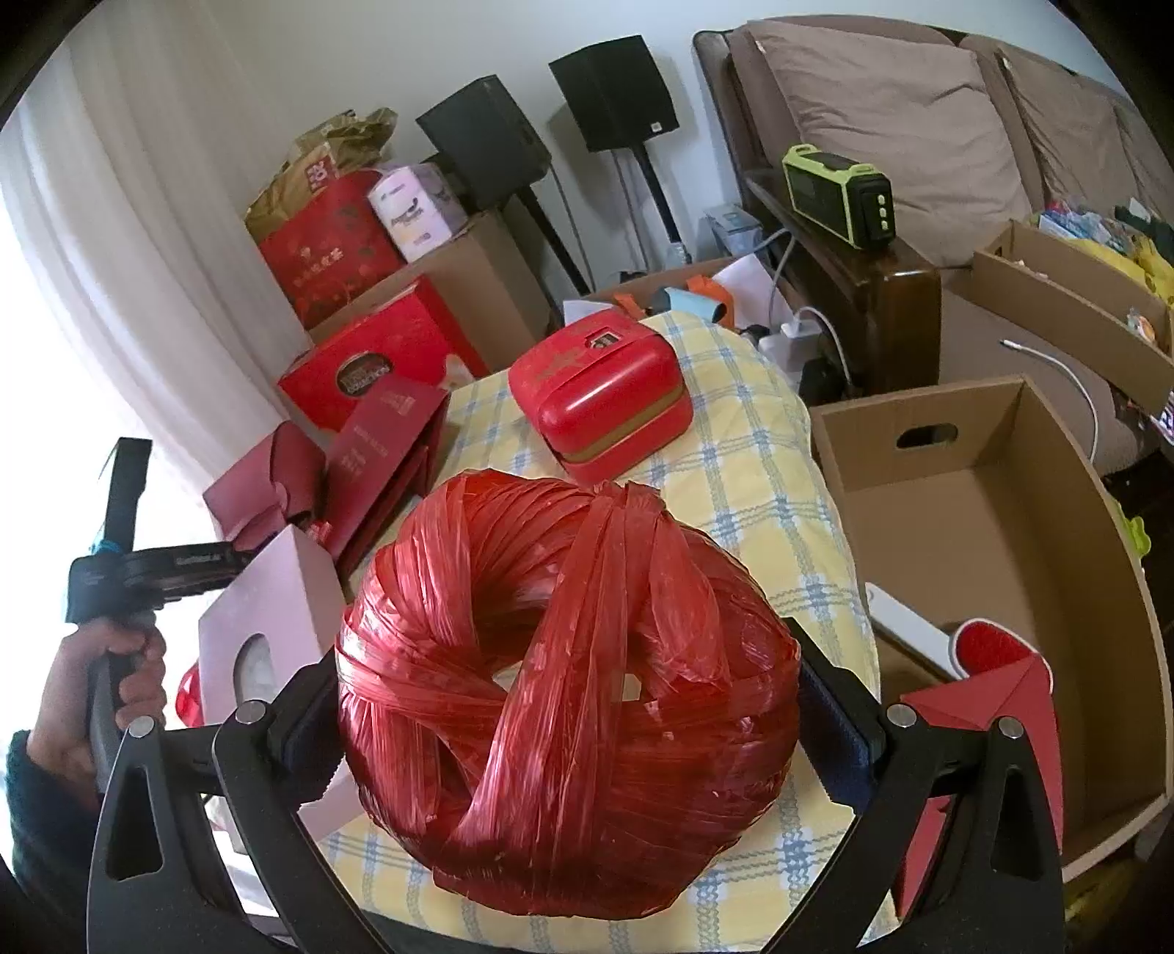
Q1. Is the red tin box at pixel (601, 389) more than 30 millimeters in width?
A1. Yes

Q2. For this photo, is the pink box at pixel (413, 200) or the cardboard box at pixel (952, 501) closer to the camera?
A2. cardboard box

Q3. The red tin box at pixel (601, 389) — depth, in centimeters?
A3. 21.0

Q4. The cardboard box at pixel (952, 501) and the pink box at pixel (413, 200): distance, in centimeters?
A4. 83.0

